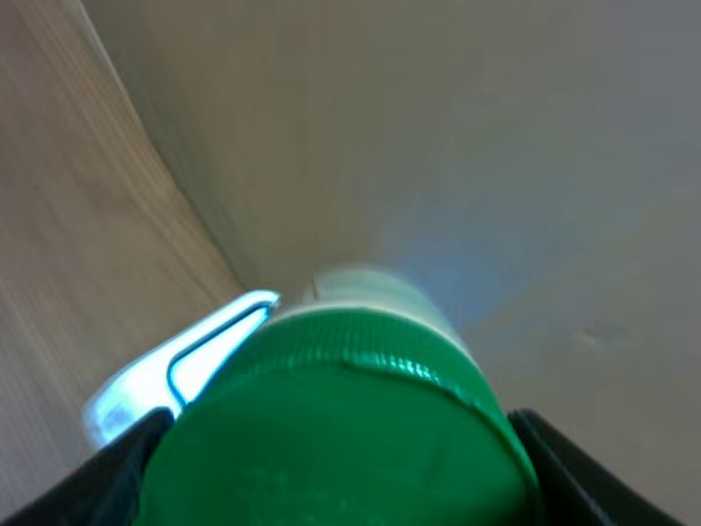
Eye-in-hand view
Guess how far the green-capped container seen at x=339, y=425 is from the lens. 6.7 cm, roughly.
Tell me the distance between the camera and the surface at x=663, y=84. About 20.3 cm from the camera.
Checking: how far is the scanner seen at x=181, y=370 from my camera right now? 28.2 cm from the camera.
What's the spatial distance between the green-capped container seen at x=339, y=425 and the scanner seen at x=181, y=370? Looks like 24.1 cm.
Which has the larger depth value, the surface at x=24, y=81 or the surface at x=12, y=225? the surface at x=24, y=81
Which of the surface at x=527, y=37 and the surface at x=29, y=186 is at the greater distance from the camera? The farther one is the surface at x=29, y=186.
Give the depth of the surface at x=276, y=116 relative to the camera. I'd say 36.8 cm.
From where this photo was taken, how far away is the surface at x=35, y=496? Roughly 26.5 cm.
